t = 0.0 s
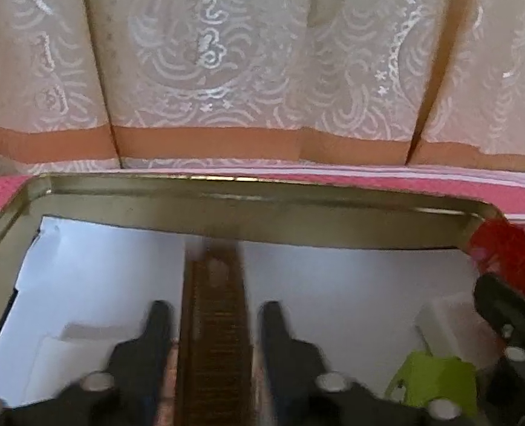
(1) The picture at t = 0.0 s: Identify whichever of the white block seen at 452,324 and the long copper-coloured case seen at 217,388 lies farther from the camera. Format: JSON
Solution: {"estimate": "white block"}
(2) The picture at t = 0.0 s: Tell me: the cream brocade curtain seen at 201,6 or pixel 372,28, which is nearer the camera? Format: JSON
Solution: {"estimate": "cream brocade curtain seen at 201,6"}
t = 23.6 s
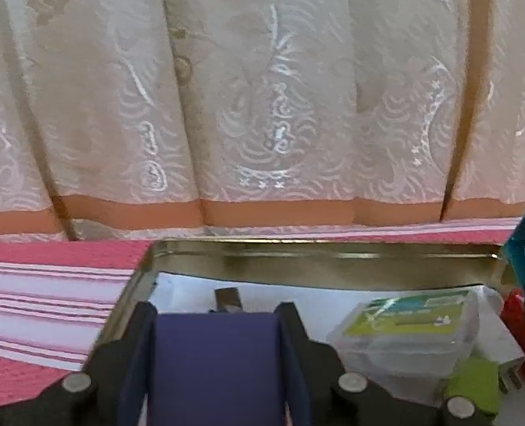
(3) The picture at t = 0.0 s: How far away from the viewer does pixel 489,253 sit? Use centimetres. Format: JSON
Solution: {"estimate_cm": 14.7}
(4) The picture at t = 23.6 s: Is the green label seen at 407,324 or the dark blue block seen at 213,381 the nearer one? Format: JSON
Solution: {"estimate": "dark blue block"}
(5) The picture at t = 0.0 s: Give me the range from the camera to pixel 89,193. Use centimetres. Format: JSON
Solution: {"estimate_cm": 19.3}
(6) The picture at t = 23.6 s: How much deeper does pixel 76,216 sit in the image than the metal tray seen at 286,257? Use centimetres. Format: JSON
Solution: {"estimate_cm": 9.2}
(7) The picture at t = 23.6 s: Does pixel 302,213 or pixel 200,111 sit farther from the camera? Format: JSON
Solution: {"estimate": "pixel 302,213"}
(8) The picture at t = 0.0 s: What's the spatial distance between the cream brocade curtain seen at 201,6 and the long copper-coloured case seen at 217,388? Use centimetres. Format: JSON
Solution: {"estimate_cm": 23.2}
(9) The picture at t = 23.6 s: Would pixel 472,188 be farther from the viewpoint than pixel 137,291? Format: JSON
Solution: {"estimate": true}
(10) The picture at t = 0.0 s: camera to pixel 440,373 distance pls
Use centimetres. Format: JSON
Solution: {"estimate_cm": 12.5}
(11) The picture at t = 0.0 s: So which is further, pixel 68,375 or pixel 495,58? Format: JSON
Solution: {"estimate": "pixel 495,58"}
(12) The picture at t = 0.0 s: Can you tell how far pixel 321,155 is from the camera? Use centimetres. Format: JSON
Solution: {"estimate_cm": 32.7}
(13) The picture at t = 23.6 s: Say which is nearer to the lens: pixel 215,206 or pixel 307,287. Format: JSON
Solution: {"estimate": "pixel 307,287"}
